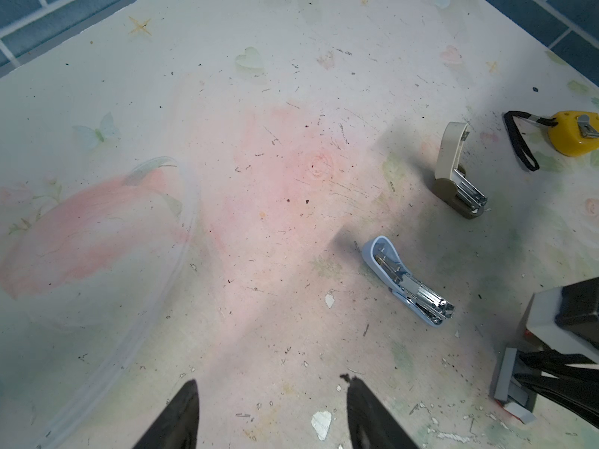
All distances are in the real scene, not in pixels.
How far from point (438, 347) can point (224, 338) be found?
0.699 feet

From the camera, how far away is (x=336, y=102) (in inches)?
13.26

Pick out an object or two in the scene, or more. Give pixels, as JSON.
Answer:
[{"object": "yellow tape measure", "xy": [575, 133]}]

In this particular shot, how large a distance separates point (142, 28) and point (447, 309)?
0.456 metres

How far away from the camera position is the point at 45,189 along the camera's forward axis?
22.1 cm

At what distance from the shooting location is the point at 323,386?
8.82 inches

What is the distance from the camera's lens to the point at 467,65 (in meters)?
0.415

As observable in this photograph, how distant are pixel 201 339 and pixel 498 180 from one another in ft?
1.291

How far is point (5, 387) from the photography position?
0.543 feet

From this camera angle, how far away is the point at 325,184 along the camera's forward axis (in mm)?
294

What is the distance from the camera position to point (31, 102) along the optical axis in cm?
24.6

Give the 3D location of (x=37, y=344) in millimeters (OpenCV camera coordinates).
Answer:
(-218, 93, 180)

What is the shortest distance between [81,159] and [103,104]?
6.6 centimetres

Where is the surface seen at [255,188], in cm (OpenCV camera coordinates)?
(-5.0, -3.5, 27.2)

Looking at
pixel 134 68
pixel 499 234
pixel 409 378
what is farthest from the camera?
pixel 499 234

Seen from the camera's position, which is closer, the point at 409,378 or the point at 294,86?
the point at 409,378

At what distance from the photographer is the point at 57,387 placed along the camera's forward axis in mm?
174

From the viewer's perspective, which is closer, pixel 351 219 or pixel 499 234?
pixel 351 219
